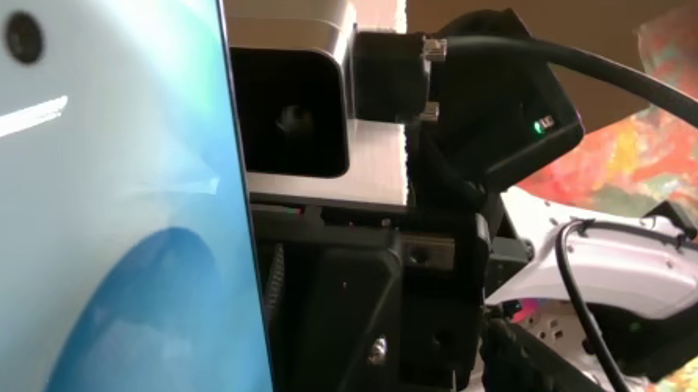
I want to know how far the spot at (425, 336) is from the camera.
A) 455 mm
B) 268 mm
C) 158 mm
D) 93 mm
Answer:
C)
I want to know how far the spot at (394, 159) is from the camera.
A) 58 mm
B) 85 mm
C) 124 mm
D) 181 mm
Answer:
C)
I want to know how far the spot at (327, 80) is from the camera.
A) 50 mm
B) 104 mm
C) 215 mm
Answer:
B)
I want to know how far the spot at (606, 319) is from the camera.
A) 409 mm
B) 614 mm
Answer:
A)
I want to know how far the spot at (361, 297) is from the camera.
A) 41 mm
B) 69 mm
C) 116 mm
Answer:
C)
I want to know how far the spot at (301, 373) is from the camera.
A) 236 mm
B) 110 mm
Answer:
B)
